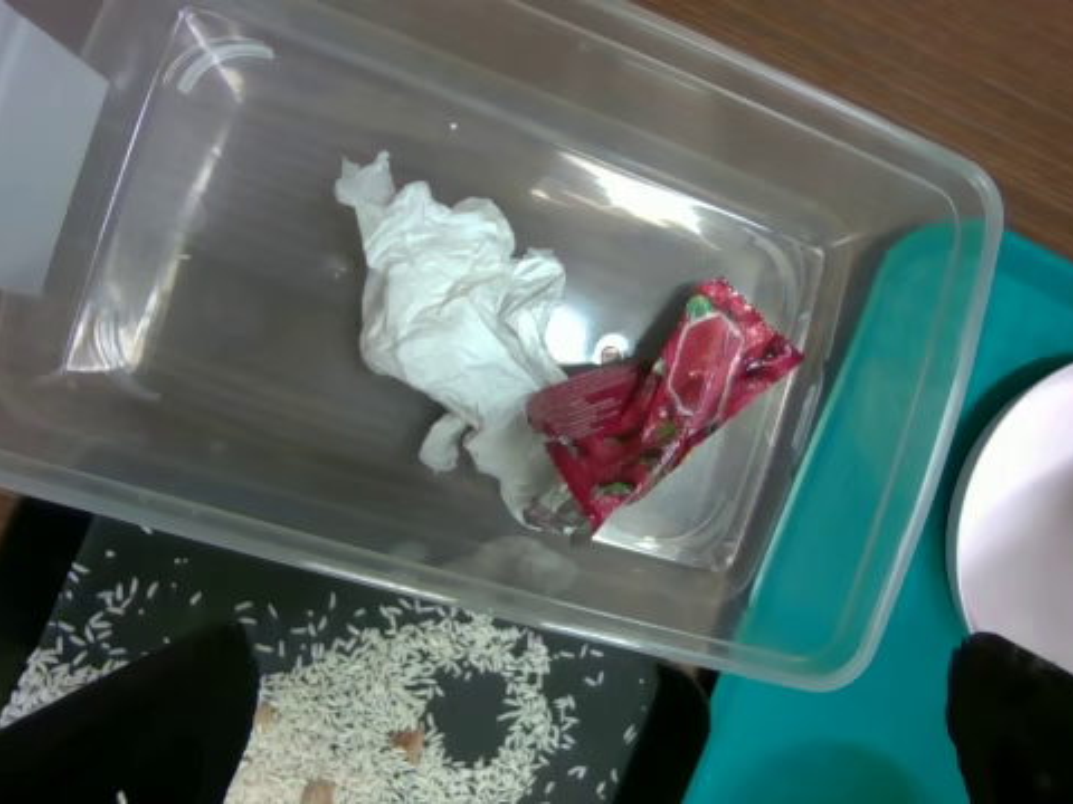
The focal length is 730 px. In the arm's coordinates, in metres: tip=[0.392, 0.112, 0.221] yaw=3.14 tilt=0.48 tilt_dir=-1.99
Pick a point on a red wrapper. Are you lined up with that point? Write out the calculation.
Red wrapper: pixel (627, 416)
Spot straight below the gripper: (498, 477)
Gap right in the image ~ 0.050 m
Gap up in the image ~ 0.025 m
Image right, in the arm's axes = (cos(yaw), sin(yaw)) = (cos(3.14), sin(3.14)) = (-1.000, 0.002)
Image up, in the arm's axes = (-sin(yaw), cos(yaw)) = (-0.002, -1.000)
Move = gap right * image right + gap up * image up = 0.050 * (-1.000, 0.002) + 0.025 * (-0.002, -1.000) = (-0.050, -0.025) m
Goal = tip + move = (0.392, 0.112) + (-0.050, -0.025) = (0.342, 0.087) m
Distance to move = sqrt((-0.050)**2 + (-0.025)**2) = 0.056 m
Lined up (within 0.02 m)? 0.056 >= 0.02, so no
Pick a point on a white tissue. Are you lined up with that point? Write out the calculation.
White tissue: pixel (457, 304)
Spot straight below the gripper: (498, 477)
Gap right in the image ~ -0.017 m
Gap up in the image ~ 0.065 m
Image right, in the arm's axes = (cos(yaw), sin(yaw)) = (cos(3.14), sin(3.14)) = (-1.000, 0.002)
Image up, in the arm's axes = (-sin(yaw), cos(yaw)) = (-0.002, -1.000)
Move = gap right * image right + gap up * image up = -0.017 * (-1.000, 0.002) + 0.065 * (-0.002, -1.000) = (0.017, -0.065) m
Goal = tip + move = (0.392, 0.112) + (0.017, -0.065) = (0.409, 0.047) m
Distance to move = sqrt(0.017**2 + (-0.065)**2) = 0.067 m
Lined up (within 0.02 m)? 0.067 >= 0.02, so no
